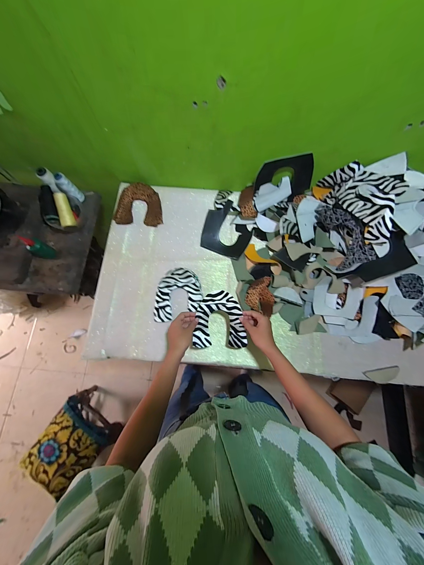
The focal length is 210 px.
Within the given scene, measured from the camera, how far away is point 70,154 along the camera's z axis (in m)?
0.679

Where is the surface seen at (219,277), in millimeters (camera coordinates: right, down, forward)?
(23, -17, 696)

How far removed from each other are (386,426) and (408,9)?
5.270 ft

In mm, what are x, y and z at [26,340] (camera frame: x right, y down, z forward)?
(-1188, 372, 1362)

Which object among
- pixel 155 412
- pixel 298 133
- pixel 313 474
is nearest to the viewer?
pixel 313 474

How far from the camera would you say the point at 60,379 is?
1.282m

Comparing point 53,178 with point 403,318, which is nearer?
point 403,318

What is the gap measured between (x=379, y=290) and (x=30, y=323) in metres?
1.853

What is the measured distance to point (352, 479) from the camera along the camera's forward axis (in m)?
0.214

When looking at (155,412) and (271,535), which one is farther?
(155,412)

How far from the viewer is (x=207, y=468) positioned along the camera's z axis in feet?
0.699

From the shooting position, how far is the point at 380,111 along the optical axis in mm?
479

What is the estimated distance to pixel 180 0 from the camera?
34.9cm

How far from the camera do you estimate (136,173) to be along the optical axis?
74.4cm

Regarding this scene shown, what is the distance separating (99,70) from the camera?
0.457 meters

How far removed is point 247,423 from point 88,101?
2.452 feet

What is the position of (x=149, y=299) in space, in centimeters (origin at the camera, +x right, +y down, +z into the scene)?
(-19.8, 5.3, 67.6)

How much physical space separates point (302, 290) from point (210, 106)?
1.775 feet

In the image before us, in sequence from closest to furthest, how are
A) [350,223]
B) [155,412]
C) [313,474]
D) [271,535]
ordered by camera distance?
[271,535], [313,474], [155,412], [350,223]

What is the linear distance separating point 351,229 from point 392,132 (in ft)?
0.782

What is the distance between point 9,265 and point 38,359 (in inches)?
36.43

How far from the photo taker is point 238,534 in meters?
0.159
